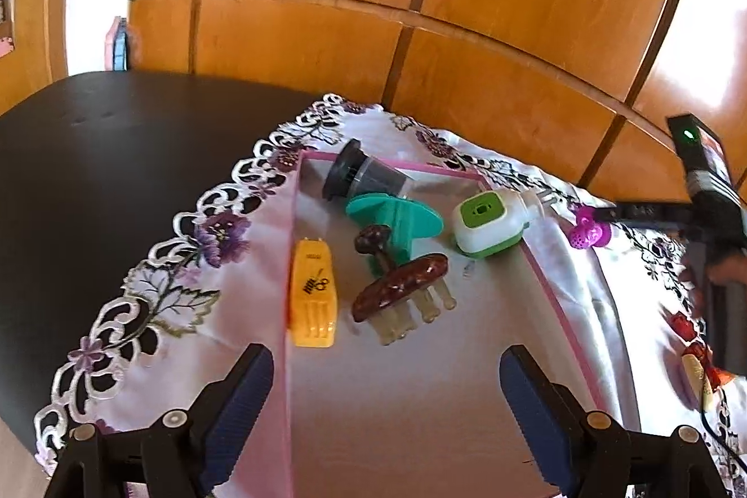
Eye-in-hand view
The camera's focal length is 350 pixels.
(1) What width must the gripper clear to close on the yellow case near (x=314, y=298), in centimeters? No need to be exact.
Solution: Close to 3 centimeters.
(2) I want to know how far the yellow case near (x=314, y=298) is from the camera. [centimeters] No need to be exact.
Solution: About 19 centimeters from the camera.
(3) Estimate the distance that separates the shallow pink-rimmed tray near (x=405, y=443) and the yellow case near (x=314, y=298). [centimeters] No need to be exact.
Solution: Looks like 10 centimeters.
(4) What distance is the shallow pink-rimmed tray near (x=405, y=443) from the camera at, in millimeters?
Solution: Close to 170 millimeters.
